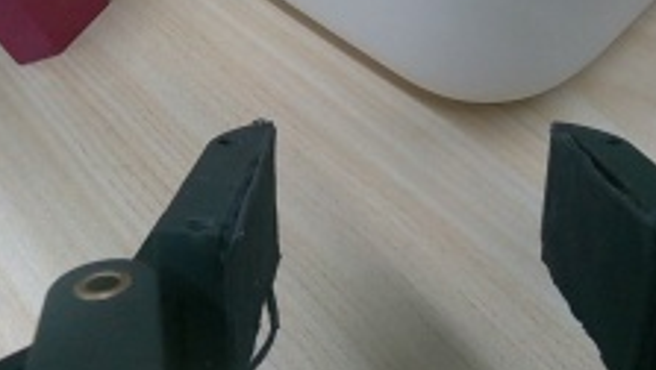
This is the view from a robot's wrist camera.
The range from the camera to pixel x=445, y=192 is 6.0 inches.
Looking through the camera, pixel x=428, y=133 is about 6.3 inches away.
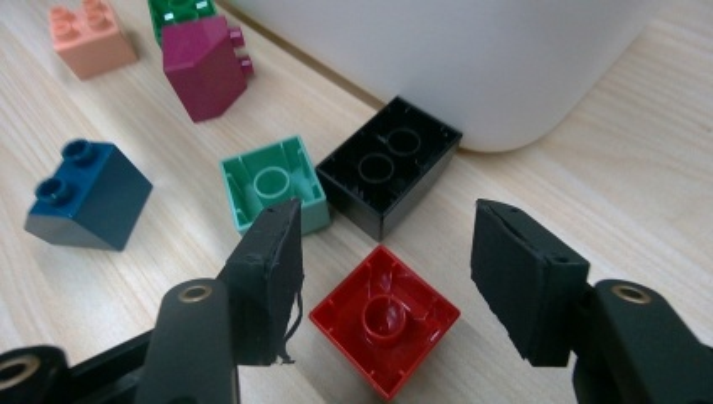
The range from the camera to pixel x=688, y=81 is 7.1 inches.
Looking through the camera, the black brick seen at x=387, y=164 is about 5.3 inches away.
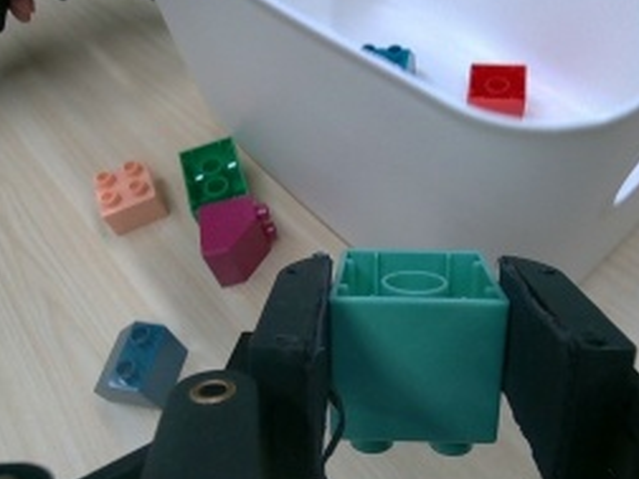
The range from the camera to the teal brick seen at x=417, y=345 is 3.7 inches.
Looking through the camera, pixel x=480, y=432 is about 3.9 inches away.
